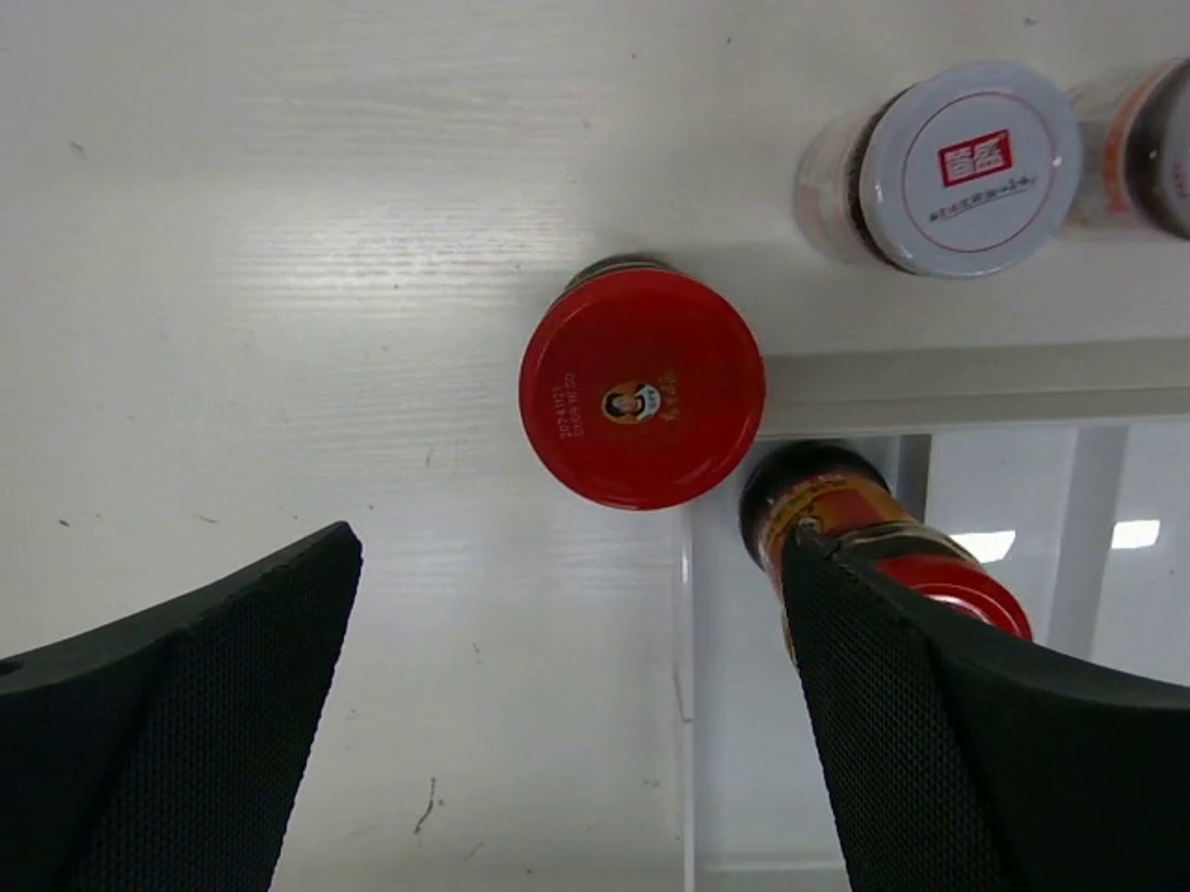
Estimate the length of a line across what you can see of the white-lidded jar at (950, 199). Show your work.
Actual size ≈ 5.9 cm
Opposite edges: (902, 92), (984, 274)
Size in pixels = sqrt((984 - 902)^2 + (274 - 92)^2) = 200 px
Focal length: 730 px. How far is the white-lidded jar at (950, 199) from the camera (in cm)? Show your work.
Depth = focal length * actual size / size in pixels = 730 * 5.9 / 200 = 21.5 cm
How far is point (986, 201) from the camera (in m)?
0.21
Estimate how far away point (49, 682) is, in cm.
7.0
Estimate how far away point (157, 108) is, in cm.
29.9
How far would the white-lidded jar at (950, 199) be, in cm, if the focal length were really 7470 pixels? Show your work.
Depth = focal length * actual size / size in pixels = 7470 * 5.9 / 200 = 220.4 cm
